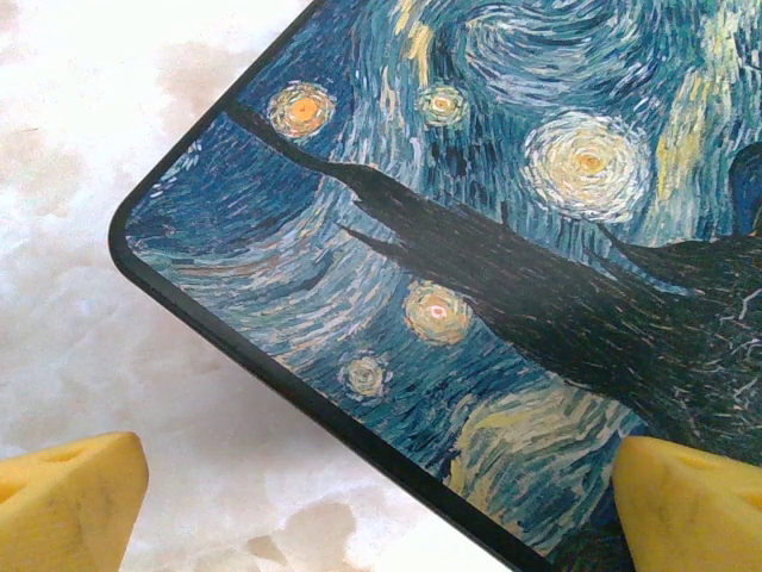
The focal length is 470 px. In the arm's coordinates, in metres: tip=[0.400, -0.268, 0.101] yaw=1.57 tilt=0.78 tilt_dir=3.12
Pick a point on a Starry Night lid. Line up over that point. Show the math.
Starry Night lid: pixel (467, 221)
Where the gripper would land: (377, 460)
Error right in the image ≈ 0.021 m
Error up in the image ≈ 0.051 m
Image right, in the arm's axes = (cos(yaw), sin(yaw)) = (cos(1.57), sin(1.57)) = (0.001, 1.000)
Image up, in the arm's axes = (-sin(yaw), cos(yaw)) = (-1.000, 0.001)
Move = error right × image right + error up × image up = 0.021 × (0.001, 1.000) + 0.051 × (-1.000, 0.001) = (-0.051, 0.021) m
New position = tip + move = (0.400, -0.268) + (-0.051, 0.021) = (0.349, -0.247) m
Distance to move = √((-0.051)² + 0.021²) = 0.055 m
Already lined up (within 0.02 m)? 0.055 ≥ 0.02, so no
